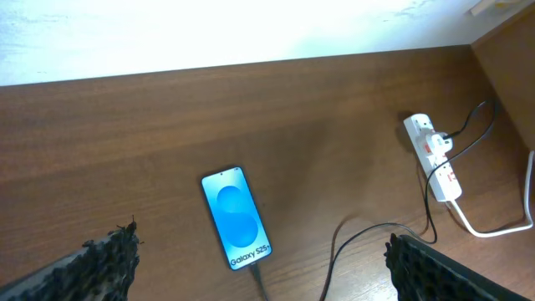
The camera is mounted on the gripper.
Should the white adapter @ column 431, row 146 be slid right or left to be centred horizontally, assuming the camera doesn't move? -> left
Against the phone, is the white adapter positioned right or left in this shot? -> right
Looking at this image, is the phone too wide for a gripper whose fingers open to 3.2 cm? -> yes
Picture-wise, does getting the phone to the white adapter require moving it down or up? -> up
